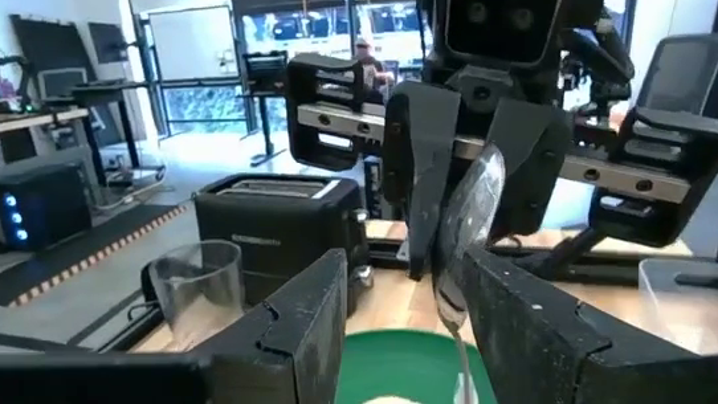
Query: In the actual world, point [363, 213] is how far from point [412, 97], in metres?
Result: 0.416 m.
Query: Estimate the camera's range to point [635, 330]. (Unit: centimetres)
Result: 6.4 cm.
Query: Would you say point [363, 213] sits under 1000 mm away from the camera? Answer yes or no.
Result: Yes.
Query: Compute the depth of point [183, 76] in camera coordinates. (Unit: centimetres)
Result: 502.0 cm.
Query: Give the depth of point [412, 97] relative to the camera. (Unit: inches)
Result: 6.7 in.
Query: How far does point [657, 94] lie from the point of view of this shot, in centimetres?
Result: 220.5 cm.
